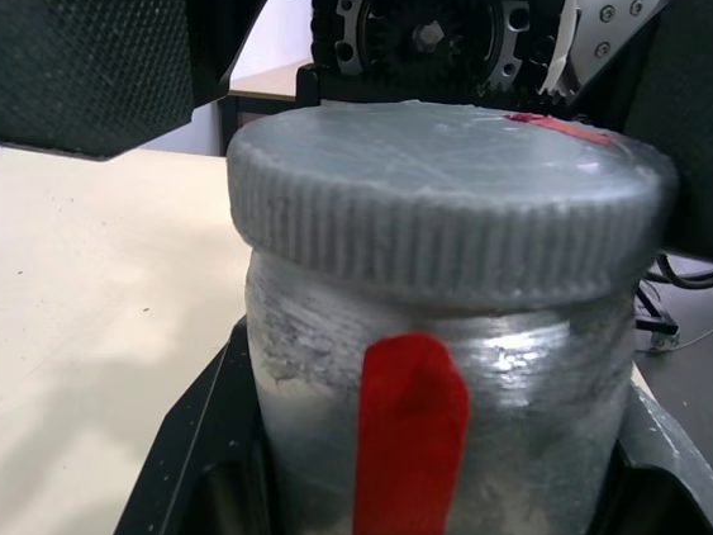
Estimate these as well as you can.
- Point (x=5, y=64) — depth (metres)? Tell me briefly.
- Point (x=5, y=64) appears at a camera distance of 0.066 metres.
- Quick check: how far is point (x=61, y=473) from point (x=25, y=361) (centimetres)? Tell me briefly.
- Point (x=25, y=361) lies at a distance from point (x=61, y=473) of about 10.1 centimetres.
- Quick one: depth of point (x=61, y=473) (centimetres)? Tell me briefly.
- In this image, the depth of point (x=61, y=473) is roughly 24.1 centimetres.
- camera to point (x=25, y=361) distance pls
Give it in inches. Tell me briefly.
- From the lens, point (x=25, y=361) is about 12.1 inches away.
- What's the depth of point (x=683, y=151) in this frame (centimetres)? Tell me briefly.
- Along the camera's viewing axis, point (x=683, y=151) is 6.6 centimetres out.
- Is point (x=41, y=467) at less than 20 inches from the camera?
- Yes.
